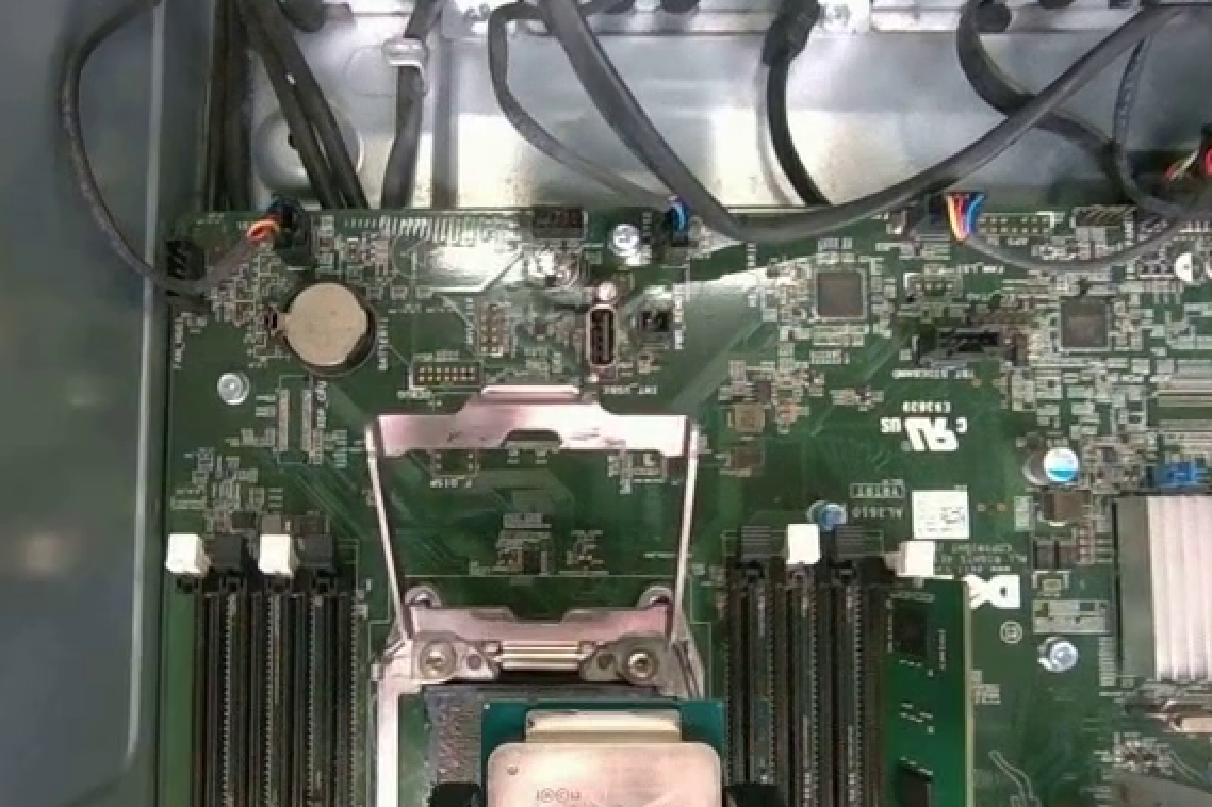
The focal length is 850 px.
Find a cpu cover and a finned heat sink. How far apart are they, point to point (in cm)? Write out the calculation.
Cpu cover: pixel (533, 424), depth ≈ 19.9 cm
Finned heat sink: pixel (1176, 586), depth ≈ 18.2 cm
Gap in the image plane ≈ 14.5 cm
Depth gap = 19.9 - 18.2 = 1.7 cm
Straight-line distance = √(gap in the image plane² + depth gap²) = √(14.5² + 1.7²) = 14.6 cm
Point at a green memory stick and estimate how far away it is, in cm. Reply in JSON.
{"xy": [921, 737], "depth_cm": 17.5}
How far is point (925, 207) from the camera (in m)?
0.203
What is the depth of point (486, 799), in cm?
15.3
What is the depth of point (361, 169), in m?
0.225
